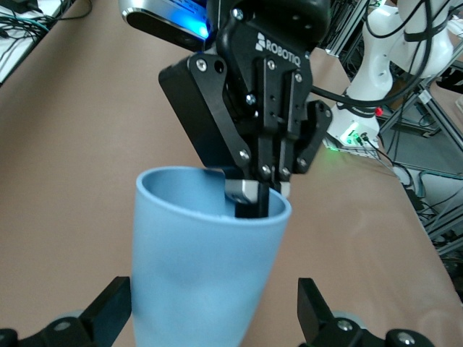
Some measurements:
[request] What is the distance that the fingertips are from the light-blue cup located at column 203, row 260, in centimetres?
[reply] 4.4 cm
